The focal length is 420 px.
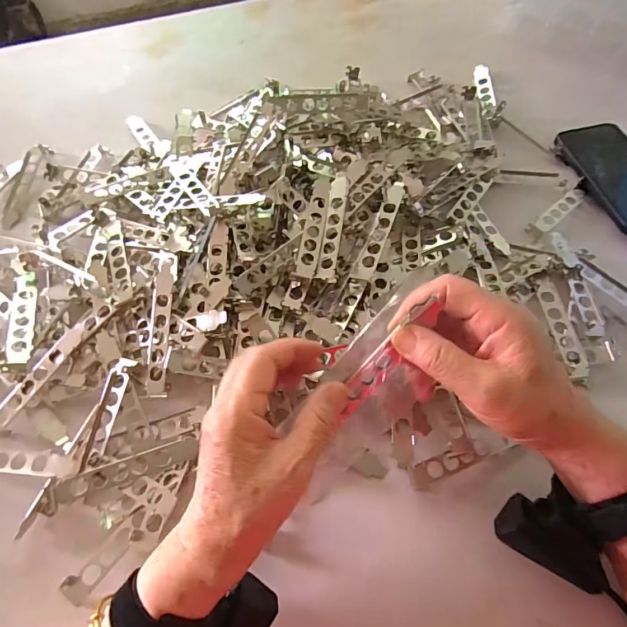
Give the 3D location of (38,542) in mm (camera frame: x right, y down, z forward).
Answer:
(-217, 181, 330)

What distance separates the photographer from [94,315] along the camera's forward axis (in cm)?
38.7

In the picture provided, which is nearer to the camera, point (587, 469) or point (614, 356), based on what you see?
point (587, 469)

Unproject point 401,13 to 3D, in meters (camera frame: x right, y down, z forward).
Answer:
(0.132, -0.448, 0.625)

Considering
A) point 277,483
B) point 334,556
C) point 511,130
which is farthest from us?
point 511,130

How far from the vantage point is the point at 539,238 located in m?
0.45

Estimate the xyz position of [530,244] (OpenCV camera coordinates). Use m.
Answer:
(0.236, -0.075, 0.453)

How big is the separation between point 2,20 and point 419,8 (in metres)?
1.79

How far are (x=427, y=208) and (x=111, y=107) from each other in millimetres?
444

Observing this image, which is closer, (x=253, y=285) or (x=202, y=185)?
(x=253, y=285)

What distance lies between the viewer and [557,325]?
39.2 cm

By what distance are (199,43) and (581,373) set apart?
645mm

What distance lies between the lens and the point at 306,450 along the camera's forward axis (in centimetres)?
25.1

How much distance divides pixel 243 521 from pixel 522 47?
2.148 ft

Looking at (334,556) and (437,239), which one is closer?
(334,556)

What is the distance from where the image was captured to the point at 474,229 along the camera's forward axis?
44.3 cm

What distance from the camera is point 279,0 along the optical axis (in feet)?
2.15

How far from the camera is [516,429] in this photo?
9.84 inches

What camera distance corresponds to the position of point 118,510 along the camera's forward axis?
333 millimetres

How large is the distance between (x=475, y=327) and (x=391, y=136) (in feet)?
1.04

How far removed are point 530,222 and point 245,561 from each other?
0.42 m

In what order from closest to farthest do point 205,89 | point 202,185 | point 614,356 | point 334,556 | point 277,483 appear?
point 277,483, point 334,556, point 614,356, point 202,185, point 205,89

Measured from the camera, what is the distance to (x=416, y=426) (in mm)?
367
